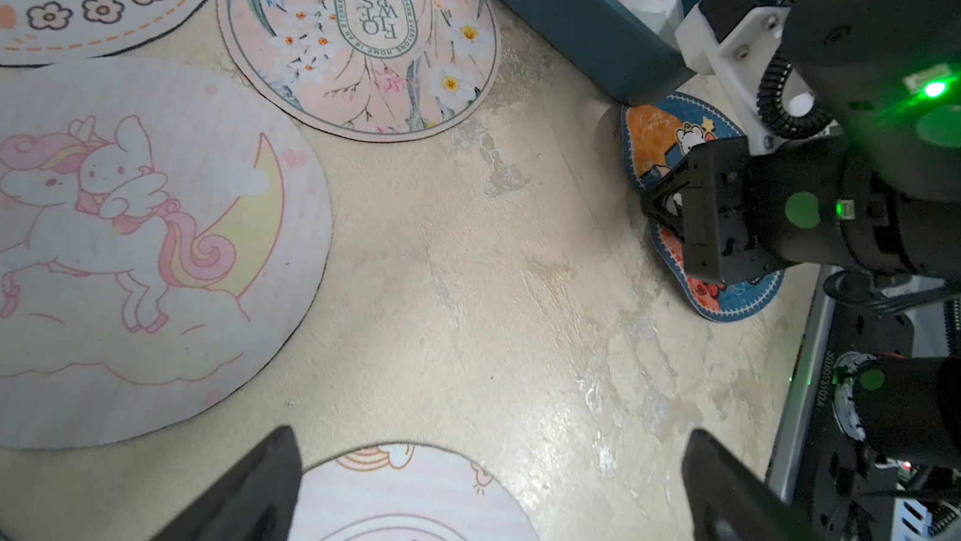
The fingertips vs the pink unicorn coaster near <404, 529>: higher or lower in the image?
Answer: Higher
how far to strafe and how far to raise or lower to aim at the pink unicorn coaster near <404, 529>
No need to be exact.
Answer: Left by 2 inches, down by 5 inches
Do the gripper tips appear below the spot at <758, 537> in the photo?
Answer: No
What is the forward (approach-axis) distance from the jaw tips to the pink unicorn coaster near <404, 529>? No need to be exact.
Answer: 2 inches
